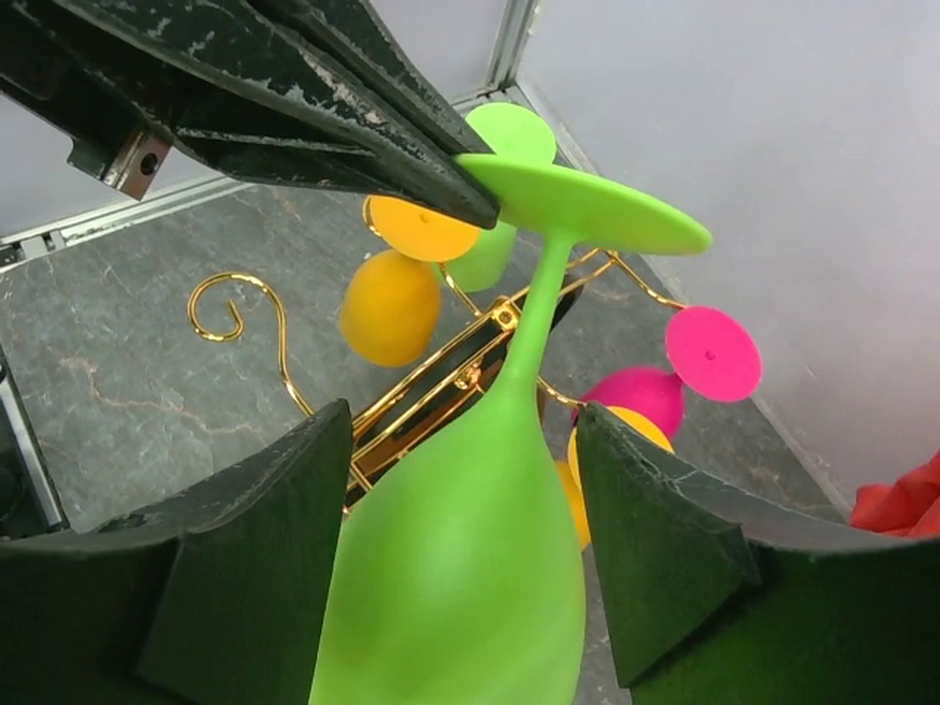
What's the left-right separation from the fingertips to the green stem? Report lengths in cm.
Right 1.7 centimetres
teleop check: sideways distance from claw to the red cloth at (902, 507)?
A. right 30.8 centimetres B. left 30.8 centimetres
A
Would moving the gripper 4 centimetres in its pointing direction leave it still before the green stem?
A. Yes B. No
B
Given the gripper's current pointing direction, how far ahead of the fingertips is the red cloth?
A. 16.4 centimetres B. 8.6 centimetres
B
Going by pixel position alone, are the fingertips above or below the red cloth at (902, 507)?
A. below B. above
B
